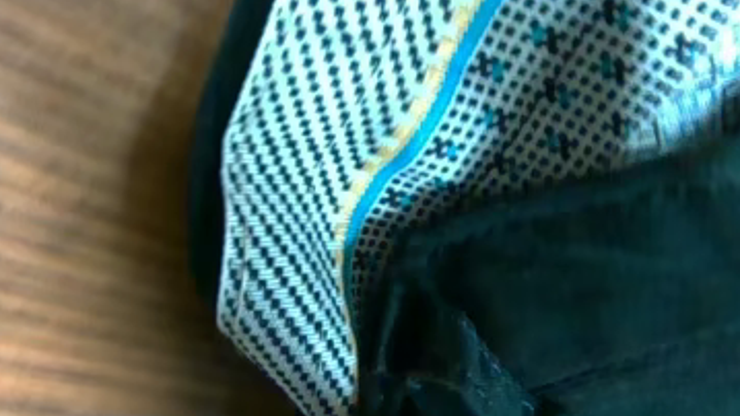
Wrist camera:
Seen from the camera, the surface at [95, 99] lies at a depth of 2.6 inches.
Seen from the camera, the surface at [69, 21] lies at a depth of 2.4 inches.
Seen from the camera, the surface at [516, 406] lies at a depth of 4.2 inches.
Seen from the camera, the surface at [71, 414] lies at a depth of 3.2 inches.
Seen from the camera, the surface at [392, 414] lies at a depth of 3.3 inches.
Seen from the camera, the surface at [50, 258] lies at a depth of 2.8 inches.
